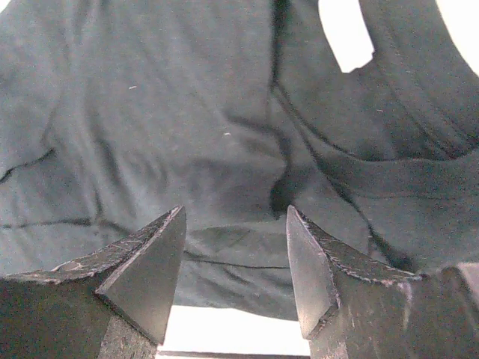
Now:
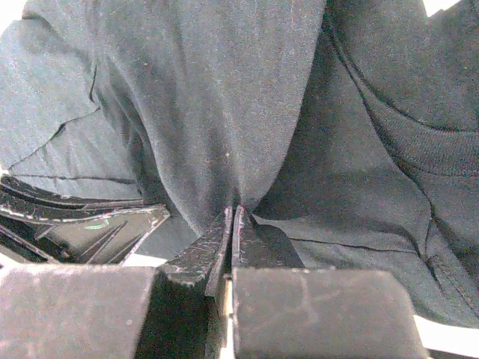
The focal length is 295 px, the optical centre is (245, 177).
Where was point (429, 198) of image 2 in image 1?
[368, 220]
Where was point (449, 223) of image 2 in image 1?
[386, 239]
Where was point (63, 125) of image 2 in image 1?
[10, 171]
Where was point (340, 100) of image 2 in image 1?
[285, 138]
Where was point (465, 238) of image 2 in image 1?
[400, 251]
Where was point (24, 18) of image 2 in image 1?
out of view
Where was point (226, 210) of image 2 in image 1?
moved
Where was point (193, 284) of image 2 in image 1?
on the gripper
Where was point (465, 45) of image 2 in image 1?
[377, 93]
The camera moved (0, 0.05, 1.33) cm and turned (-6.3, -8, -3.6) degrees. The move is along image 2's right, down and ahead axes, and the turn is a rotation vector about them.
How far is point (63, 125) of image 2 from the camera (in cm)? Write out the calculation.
Match in image 1: (10, 171)
Lens distortion: small
Corrected for the turn = (10, 171) rotated by (6.3, 8, 3.6) degrees = (71, 128)
Disparity in x = 71 - 63 = 8 px, too small to triangulate
Depth by eye ≈ 33.0 cm
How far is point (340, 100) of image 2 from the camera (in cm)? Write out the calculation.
Match in image 1: (285, 138)
Lens distortion: small
Corrected for the turn = (285, 138) rotated by (6.3, 8, 3.6) degrees = (333, 107)
Disparity in x = 333 - 340 = -7 px, too small to triangulate
Depth by eye ≈ 15.0 cm
